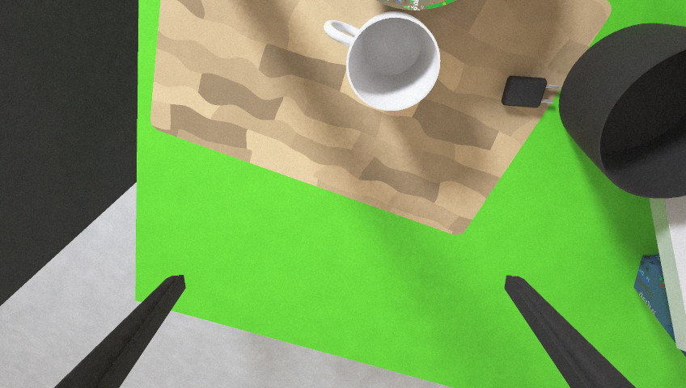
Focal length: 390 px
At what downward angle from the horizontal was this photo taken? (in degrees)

around 58 deg

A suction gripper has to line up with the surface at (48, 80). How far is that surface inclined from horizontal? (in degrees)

around 90 deg

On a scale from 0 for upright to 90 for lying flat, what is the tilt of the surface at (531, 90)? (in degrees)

around 90 deg

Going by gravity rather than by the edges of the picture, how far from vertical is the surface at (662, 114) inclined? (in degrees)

around 90 deg

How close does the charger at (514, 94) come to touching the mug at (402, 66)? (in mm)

around 113 mm

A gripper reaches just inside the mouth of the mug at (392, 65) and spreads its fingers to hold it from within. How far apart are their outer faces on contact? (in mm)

around 91 mm

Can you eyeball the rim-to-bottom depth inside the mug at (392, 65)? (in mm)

around 105 mm

